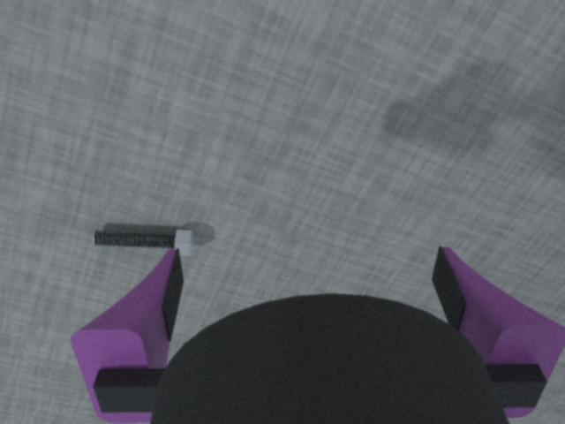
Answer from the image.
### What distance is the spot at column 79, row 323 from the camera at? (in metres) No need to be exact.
Approx. 0.28 metres

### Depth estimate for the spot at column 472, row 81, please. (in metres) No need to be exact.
Approx. 0.22 metres

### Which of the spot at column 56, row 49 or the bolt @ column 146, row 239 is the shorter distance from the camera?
The spot at column 56, row 49

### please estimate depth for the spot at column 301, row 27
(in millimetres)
Approx. 200 millimetres

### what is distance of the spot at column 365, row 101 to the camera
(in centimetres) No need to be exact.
Approx. 22 centimetres

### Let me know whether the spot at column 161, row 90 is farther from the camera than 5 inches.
Yes

